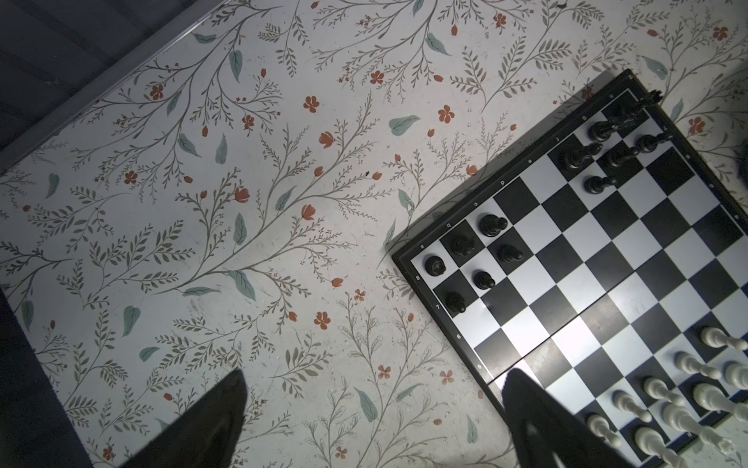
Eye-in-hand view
**From the camera's view, if the gripper moved a little leftward, would the space between it and the white pawn at (655, 387) get larger or smaller?**
larger

**If the goal is to get the board at (629, 273) farther from the photo's vertical midline, should I tap its right or left side?**
left

**For a person standing where the camera is and facing the same way, which hand, right or left, is farther from the white pawn at (655, 387)?**
left

**Would the board at (629, 273) have to move rightward in the picture to reach its centre?**
no

